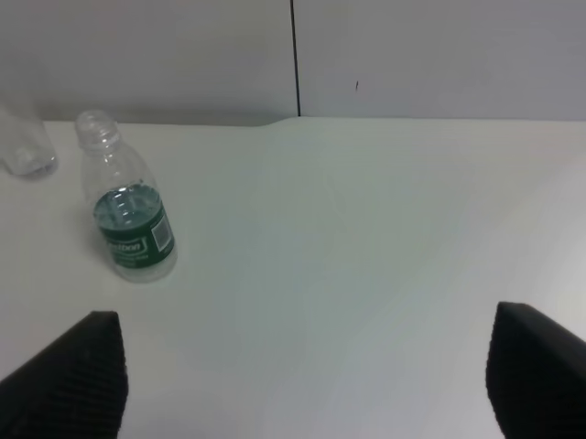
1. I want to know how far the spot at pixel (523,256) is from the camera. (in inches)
20.7 inches
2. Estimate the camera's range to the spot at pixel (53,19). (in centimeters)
65.9 centimeters
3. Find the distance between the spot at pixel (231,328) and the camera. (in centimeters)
48.3 centimeters
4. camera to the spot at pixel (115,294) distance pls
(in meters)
0.519 meters
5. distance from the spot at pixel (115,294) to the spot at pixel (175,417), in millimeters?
146 millimeters
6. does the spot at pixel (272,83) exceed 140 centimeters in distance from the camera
nope
